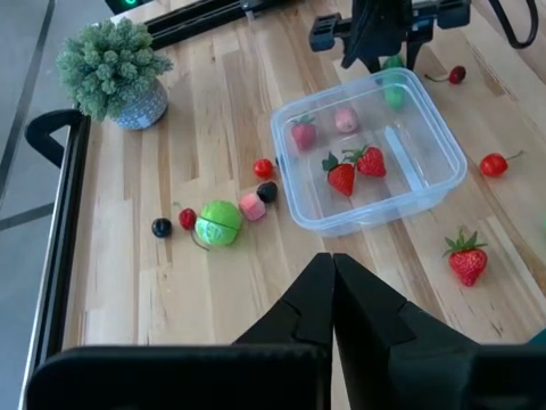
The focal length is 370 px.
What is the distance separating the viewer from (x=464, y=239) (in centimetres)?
34.5

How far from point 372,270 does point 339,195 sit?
0.318 ft

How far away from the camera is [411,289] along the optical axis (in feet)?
1.109

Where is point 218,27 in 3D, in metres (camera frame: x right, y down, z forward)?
(-0.098, -0.327, 0.691)

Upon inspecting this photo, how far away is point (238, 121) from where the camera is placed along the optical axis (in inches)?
21.20

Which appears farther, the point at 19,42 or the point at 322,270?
the point at 19,42

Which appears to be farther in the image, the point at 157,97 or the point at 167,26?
the point at 167,26

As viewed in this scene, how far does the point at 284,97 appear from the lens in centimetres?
53.7

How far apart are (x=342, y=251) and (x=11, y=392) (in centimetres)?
168.9

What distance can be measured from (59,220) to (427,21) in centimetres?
52.2

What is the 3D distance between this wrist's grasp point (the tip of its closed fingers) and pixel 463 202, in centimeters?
31.3

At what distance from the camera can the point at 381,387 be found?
62 mm

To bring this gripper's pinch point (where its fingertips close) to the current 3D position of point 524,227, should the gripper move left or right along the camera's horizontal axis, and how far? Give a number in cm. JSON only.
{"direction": "right", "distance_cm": 22.3}

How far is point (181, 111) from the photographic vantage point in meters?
0.591

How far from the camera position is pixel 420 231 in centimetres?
36.4

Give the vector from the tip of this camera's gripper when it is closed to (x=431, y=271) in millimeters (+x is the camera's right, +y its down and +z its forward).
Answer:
(133, 44, 232)

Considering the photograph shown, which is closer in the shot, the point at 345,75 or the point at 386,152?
the point at 386,152

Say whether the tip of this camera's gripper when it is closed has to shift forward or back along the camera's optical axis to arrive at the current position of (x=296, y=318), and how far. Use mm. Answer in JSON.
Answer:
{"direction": "back", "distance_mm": 42}

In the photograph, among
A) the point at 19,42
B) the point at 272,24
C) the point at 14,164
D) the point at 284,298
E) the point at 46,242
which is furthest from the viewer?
the point at 19,42

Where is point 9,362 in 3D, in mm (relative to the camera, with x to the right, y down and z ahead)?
(-1063, 640, 1570)

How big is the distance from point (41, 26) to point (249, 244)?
3.683 metres

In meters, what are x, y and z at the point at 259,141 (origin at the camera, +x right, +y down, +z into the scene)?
(-0.017, -0.085, 0.503)

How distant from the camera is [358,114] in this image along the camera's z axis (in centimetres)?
44.1

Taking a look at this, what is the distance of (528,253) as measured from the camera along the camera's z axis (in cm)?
32.0

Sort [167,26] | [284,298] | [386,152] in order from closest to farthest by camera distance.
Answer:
1. [284,298]
2. [386,152]
3. [167,26]

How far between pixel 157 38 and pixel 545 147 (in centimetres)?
65.3

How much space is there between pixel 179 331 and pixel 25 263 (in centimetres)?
180.1
